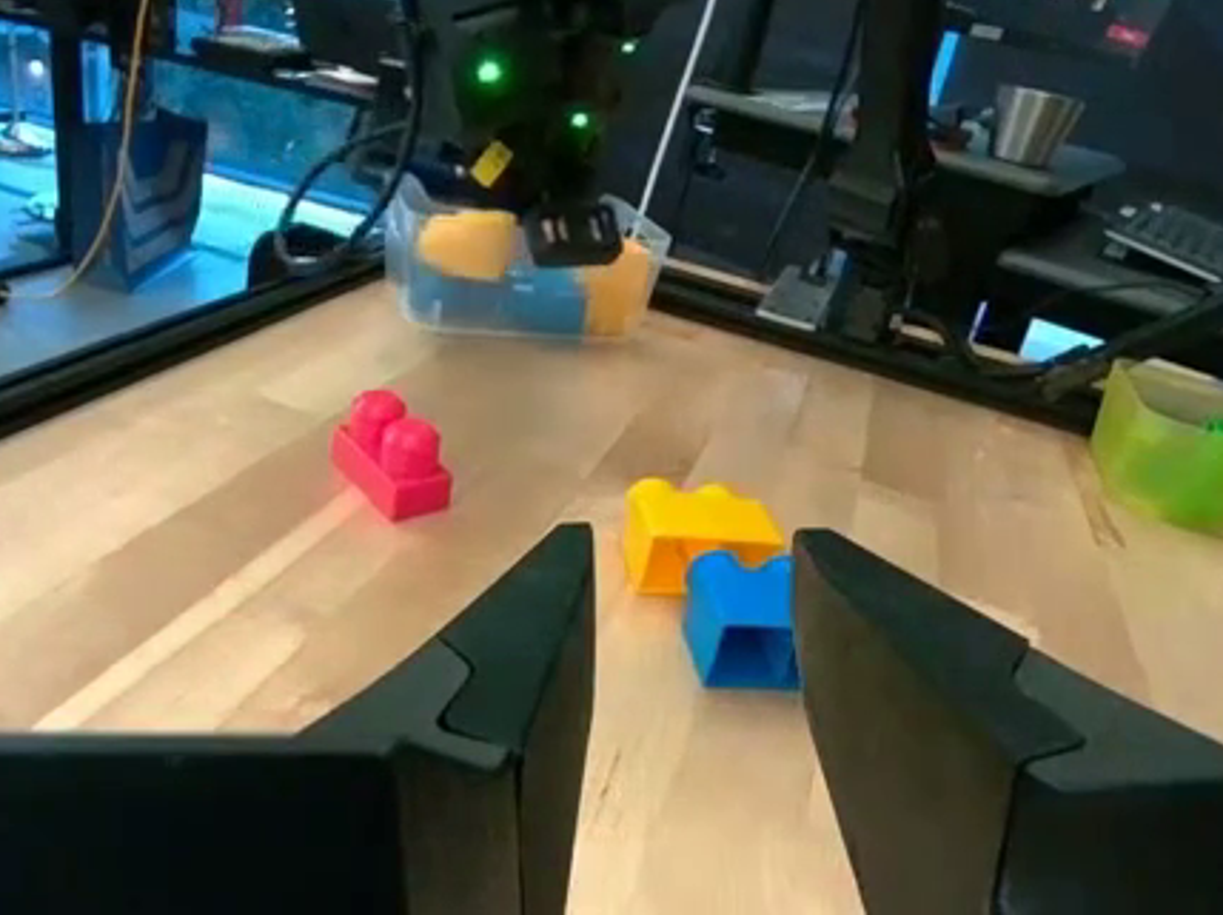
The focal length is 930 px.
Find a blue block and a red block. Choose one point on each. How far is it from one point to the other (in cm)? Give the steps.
Blue block: at (739, 614), depth ≈ 35.8 cm
Red block: at (386, 443), depth ≈ 42.7 cm
Offset across the image ≈ 16.5 cm
Depth offset = 42.7 - 35.8 = 6.9 cm
Total distance = √(offset across the image² + depth offset²) = √(16.5² + 6.9²) = 17.9 cm
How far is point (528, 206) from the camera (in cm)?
56.4
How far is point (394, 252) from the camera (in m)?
0.643
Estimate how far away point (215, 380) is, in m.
0.519
